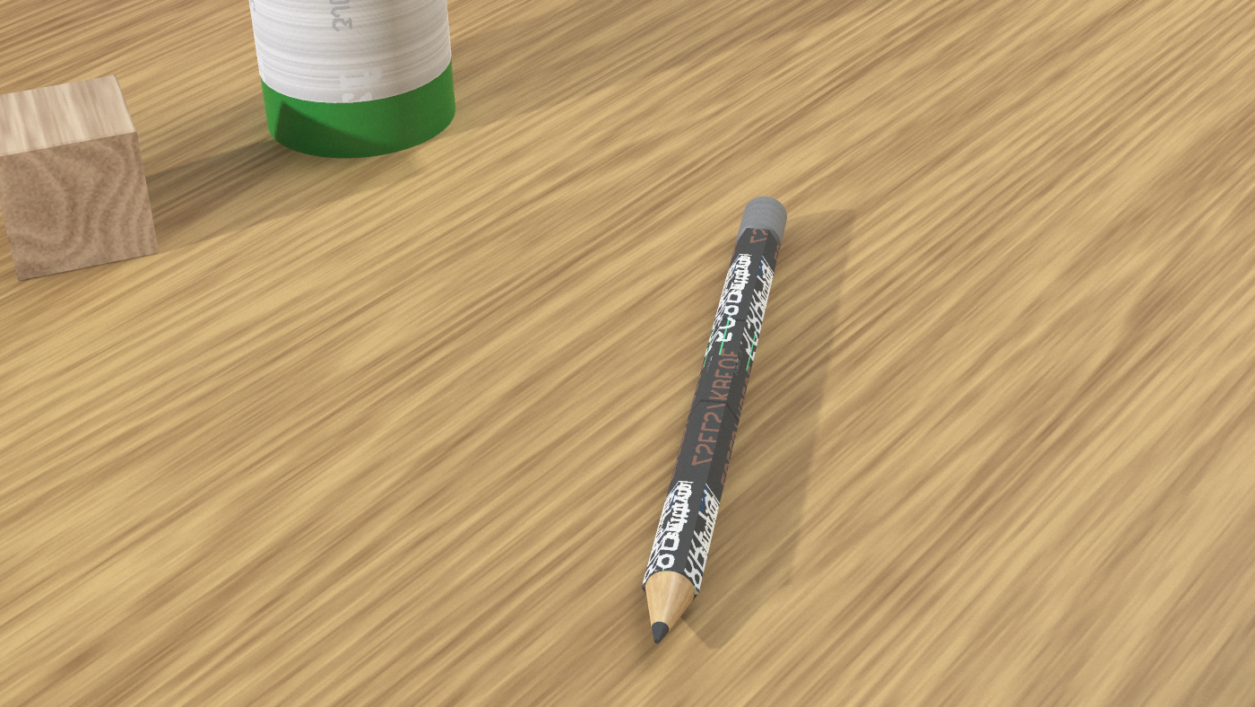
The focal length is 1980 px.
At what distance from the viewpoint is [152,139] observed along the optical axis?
0.50 metres

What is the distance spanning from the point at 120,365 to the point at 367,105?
0.334 feet

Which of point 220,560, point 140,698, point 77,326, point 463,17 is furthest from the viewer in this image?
point 463,17

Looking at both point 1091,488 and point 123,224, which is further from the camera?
point 123,224

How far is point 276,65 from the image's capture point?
18.86 inches

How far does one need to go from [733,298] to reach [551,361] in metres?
0.04

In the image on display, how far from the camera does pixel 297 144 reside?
0.49m

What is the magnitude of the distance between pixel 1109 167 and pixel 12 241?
0.829 feet

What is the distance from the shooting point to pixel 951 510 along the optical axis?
0.36m

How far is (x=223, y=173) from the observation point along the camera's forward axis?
1.577ft

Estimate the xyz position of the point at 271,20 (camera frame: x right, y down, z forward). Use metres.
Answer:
(-0.085, -0.080, 0.472)

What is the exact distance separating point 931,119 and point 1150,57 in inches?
2.75

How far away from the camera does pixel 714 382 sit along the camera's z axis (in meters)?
0.38

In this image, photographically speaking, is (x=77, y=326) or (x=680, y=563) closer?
(x=680, y=563)

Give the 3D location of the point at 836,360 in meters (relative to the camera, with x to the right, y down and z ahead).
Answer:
(0.043, 0.001, 0.403)

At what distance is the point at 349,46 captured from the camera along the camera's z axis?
1.540 feet

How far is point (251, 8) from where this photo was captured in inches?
18.93

